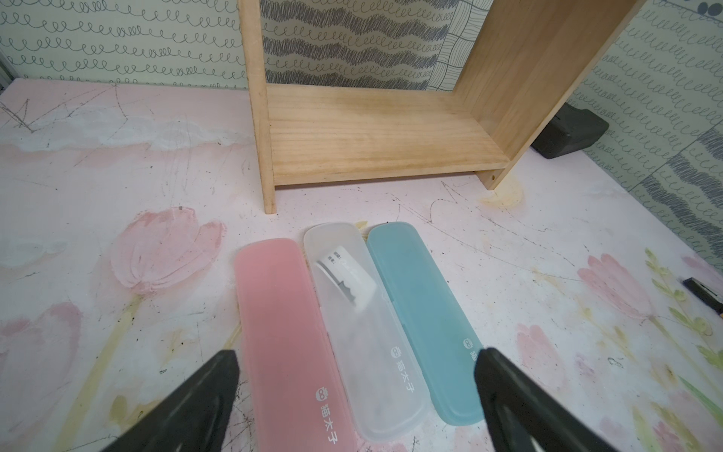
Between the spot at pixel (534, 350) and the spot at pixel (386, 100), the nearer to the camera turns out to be the spot at pixel (534, 350).
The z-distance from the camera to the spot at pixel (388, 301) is 0.29 m.
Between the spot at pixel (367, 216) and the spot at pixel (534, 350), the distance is 0.26 m.
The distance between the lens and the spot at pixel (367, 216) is 0.37 m.
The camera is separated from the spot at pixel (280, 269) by 0.28 m.
